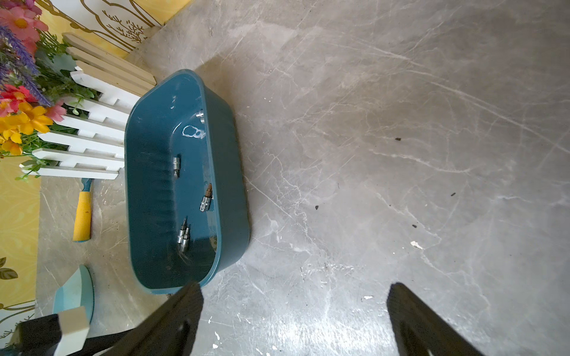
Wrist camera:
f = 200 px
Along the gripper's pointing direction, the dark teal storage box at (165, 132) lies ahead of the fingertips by 0.26 m.
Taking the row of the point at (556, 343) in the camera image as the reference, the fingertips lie above it.
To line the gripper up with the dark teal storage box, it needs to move 0.21 m to the left.
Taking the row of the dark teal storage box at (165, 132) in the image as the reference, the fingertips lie below it.
